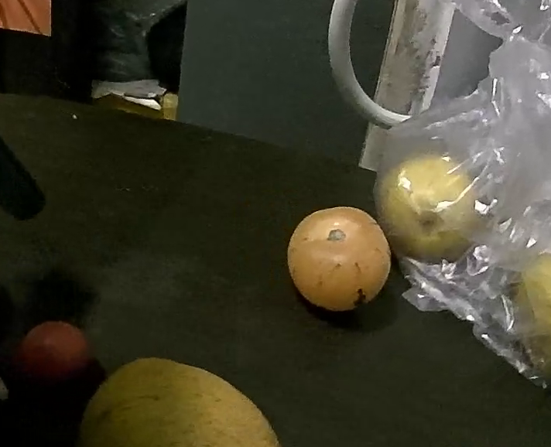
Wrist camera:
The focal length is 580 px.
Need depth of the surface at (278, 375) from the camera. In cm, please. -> Approximately 22.2 centimeters.
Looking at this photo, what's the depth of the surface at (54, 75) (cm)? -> It's about 150.8 centimeters away.
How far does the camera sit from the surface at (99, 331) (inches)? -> The camera is 8.8 inches from the surface at (99, 331).
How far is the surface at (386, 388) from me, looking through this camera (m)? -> Maybe 0.227 meters.
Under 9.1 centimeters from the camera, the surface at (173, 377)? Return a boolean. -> false
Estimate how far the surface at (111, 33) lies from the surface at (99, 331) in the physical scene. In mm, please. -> Best guess: 1498 millimeters.
